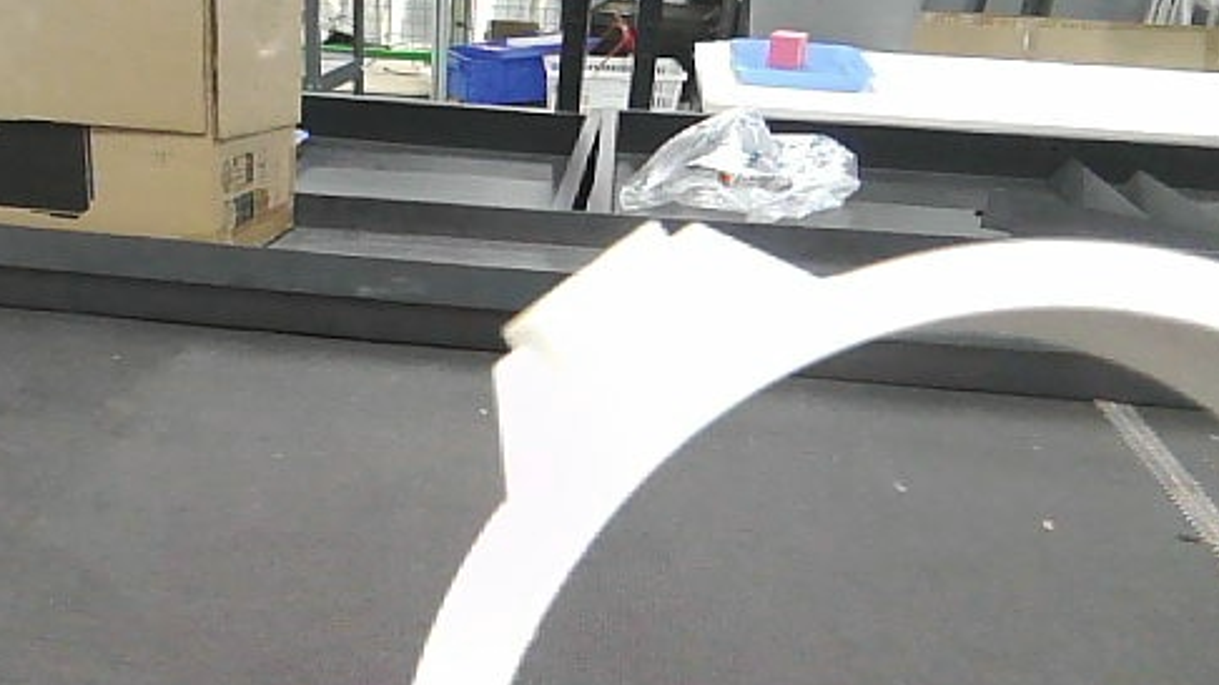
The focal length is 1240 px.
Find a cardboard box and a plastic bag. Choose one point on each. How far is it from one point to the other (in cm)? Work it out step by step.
Cardboard box: at (116, 96), depth ~ 102.5 cm
Plastic bag: at (723, 161), depth ~ 167.5 cm
Difference in the image plane ~ 66.1 cm
Depth difference = 167.5 - 102.5 = 65.0 cm
Total distance = sqrt(difference in the image plane**2 + depth difference**2) = sqrt(66.1**2 + 65.0**2) = 92.7 cm
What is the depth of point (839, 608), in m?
0.752
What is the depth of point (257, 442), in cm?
93.3
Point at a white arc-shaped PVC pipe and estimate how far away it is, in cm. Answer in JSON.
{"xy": [640, 350], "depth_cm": 12.1}
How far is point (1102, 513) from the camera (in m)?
0.863
